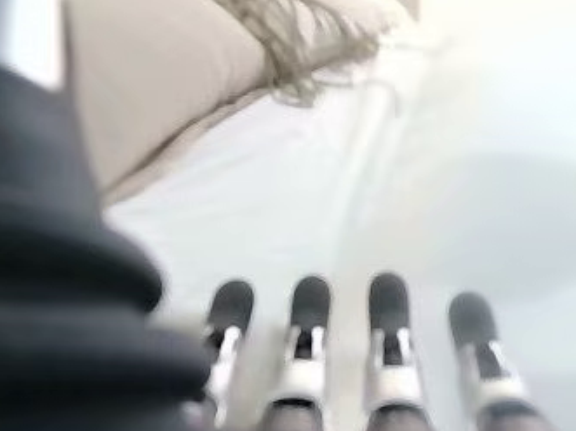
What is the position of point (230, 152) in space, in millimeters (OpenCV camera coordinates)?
(-63, -73, 622)

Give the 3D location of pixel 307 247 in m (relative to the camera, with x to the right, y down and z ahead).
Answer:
(0.016, 0.024, 0.417)

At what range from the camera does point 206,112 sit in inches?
29.63

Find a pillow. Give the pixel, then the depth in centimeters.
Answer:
[143, 47], 71.4 centimeters

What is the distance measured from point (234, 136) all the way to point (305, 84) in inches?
12.50

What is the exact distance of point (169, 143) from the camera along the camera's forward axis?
25.99 inches

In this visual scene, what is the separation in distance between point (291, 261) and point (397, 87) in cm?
54.5

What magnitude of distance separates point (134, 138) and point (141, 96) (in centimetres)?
7.4

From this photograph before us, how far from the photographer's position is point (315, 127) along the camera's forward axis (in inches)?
27.34

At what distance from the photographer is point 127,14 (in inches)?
29.96

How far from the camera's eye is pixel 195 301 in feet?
1.262

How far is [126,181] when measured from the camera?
560 mm

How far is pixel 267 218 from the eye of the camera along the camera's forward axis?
1.527 ft

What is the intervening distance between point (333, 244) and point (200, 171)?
206mm

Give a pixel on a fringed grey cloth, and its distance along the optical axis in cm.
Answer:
(281, 16), 101.8 cm

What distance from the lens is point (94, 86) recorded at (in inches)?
23.83
